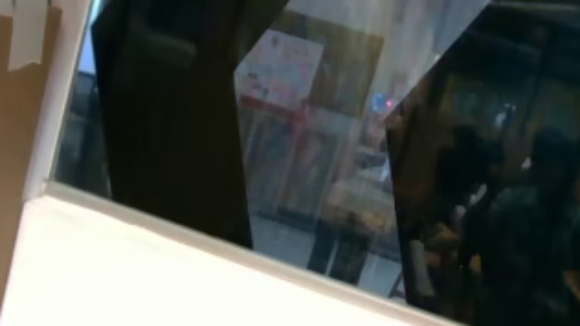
The distance between the lens and point (116, 4) is 82.2 cm.
Point (245, 275) lies at a distance from point (479, 140) of about 33.5 cm.
The depth at point (131, 97) is 82.3 cm.
distance from point (390, 72) to point (456, 63) is roughly 8.0 cm
